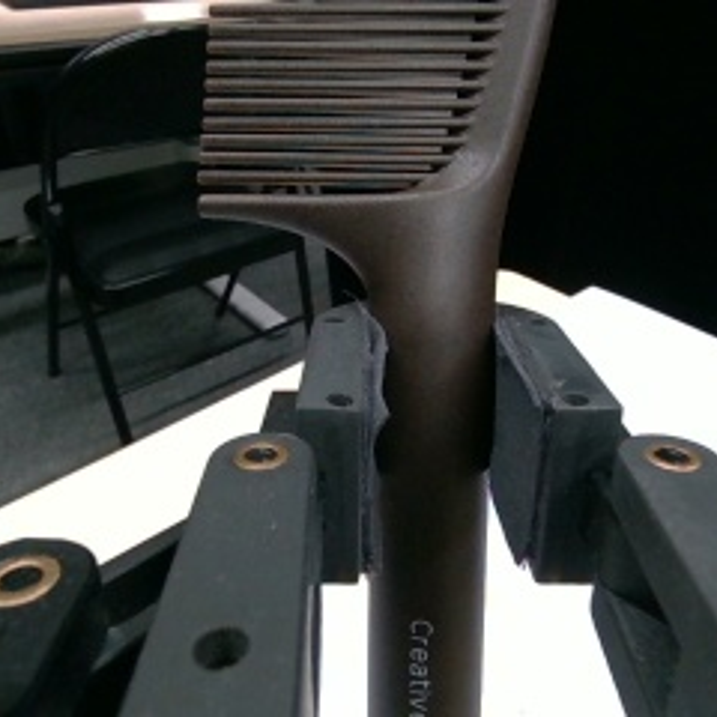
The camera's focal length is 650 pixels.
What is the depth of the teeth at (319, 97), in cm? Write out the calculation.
Real size ~ 4.0 cm
Endpoints: (206, 99), (478, 95)
Apparent size = sqrt((478 - 206)**2 + (99 - 95)**2) = 272 px
Distance = focal length * real size / apparent size = 650 * 4.0 / 272 = 9.6 cm
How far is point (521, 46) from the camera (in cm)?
9.3
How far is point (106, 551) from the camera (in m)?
0.353
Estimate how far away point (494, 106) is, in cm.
9.5
